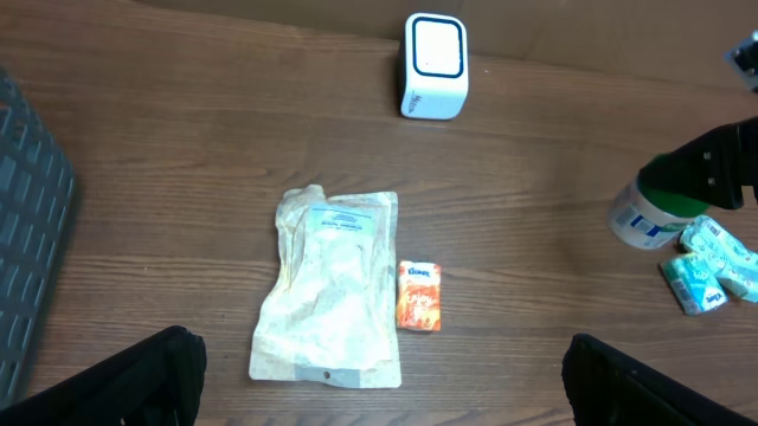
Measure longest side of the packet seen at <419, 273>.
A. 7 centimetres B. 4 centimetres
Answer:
A
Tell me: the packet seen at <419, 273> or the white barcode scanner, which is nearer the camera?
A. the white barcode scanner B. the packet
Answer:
B
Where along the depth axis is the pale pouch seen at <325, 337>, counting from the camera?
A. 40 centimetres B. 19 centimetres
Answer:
A
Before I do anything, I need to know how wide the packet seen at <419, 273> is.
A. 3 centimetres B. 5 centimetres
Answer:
B
